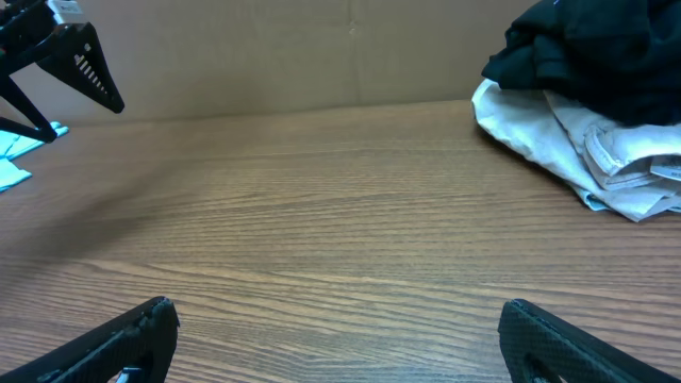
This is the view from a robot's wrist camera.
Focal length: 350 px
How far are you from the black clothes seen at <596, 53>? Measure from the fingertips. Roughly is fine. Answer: about 0.32 m
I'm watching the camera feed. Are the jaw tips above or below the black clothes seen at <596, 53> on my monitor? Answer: below
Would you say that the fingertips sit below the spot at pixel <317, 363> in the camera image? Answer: no
